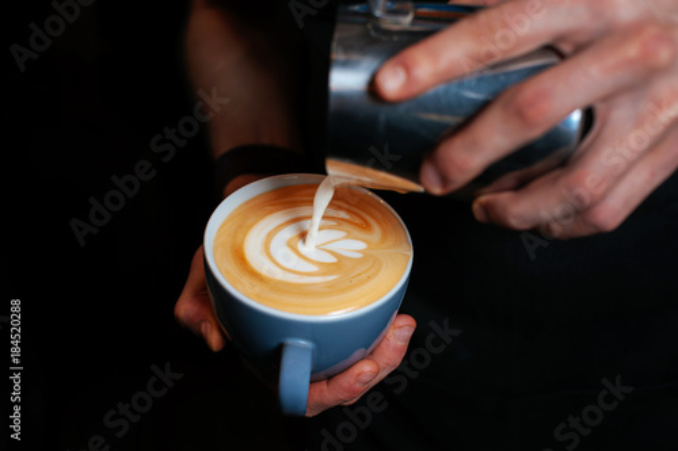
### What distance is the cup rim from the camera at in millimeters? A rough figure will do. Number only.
357

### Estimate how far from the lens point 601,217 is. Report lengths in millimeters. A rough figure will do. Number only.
272

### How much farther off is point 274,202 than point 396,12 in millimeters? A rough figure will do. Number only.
99

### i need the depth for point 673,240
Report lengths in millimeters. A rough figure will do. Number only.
356

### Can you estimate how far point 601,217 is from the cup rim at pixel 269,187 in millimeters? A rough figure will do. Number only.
158

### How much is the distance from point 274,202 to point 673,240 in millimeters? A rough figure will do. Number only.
195

